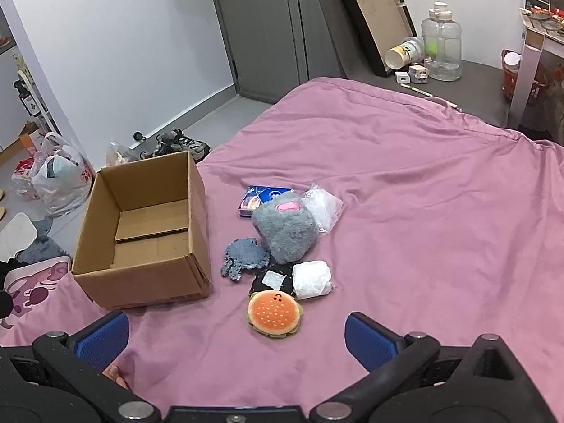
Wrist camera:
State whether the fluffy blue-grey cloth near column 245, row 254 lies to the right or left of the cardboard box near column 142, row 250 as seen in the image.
right

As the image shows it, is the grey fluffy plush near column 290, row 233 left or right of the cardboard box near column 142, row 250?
right

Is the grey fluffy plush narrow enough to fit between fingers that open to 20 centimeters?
yes

